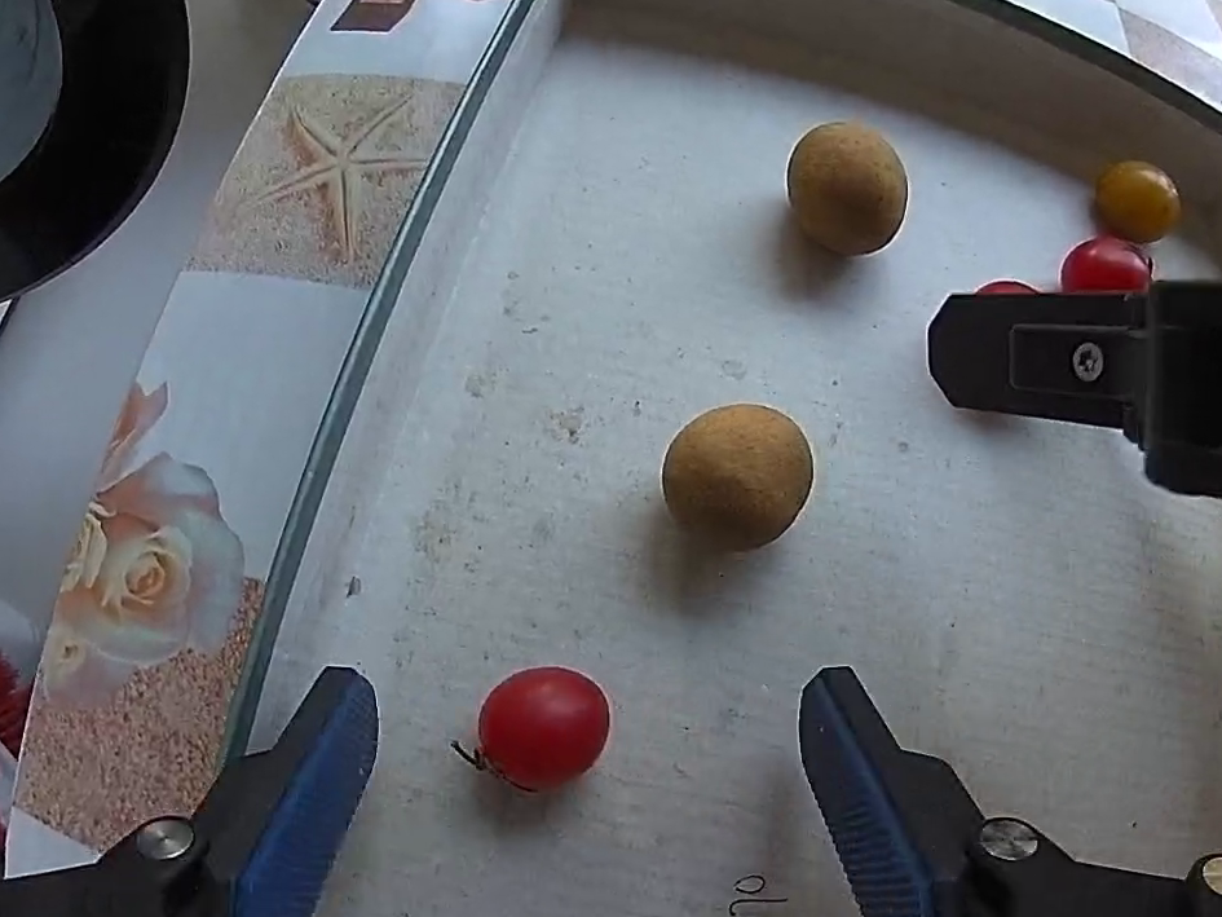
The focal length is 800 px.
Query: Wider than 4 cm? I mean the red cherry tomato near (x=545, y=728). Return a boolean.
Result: False
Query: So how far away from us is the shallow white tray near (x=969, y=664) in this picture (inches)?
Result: 5.4 in.
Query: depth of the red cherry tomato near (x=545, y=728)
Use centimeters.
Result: It's 11.7 cm away.
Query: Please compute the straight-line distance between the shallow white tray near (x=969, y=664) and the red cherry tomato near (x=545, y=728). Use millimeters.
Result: It comes to 82 mm.
